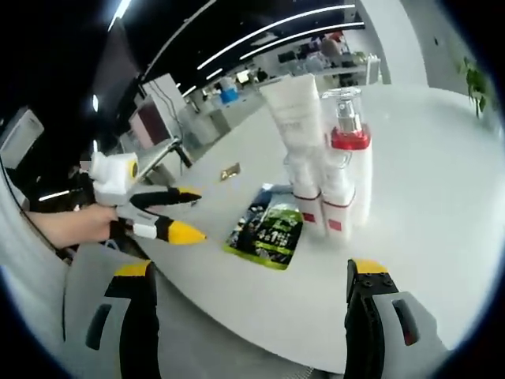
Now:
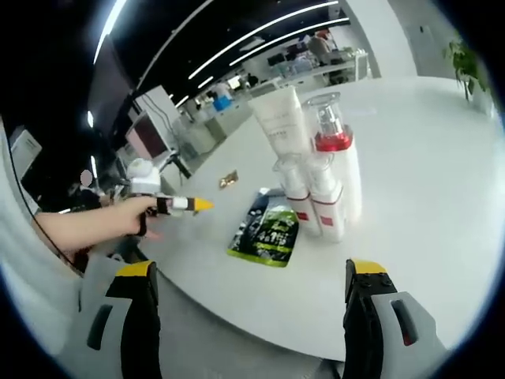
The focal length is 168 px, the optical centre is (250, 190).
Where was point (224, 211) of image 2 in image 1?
[223, 204]
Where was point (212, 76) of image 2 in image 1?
[221, 69]
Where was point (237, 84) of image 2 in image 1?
[246, 78]
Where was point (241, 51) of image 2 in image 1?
[253, 46]
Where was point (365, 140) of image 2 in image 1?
[375, 143]
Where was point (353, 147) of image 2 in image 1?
[370, 147]
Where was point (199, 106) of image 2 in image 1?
[205, 97]
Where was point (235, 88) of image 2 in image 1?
[243, 82]
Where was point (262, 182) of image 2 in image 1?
[265, 177]
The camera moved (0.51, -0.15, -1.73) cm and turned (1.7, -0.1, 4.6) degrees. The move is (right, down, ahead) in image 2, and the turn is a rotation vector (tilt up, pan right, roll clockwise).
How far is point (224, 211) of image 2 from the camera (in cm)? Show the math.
Same point in image 1: (223, 204)
Lens distortion: small
With the camera's turn undone = (223, 204) rotated by (-1.7, 0.1, -4.6) degrees = (225, 211)
Parallax in x = 225 - 224 = 1 px, too small to triangulate
Depth by eye ≈ 38.4 cm
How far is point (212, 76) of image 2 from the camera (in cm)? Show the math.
Same point in image 1: (221, 69)
Lens distortion: too large to triangulate
Depth by eye ≈ 394.2 cm
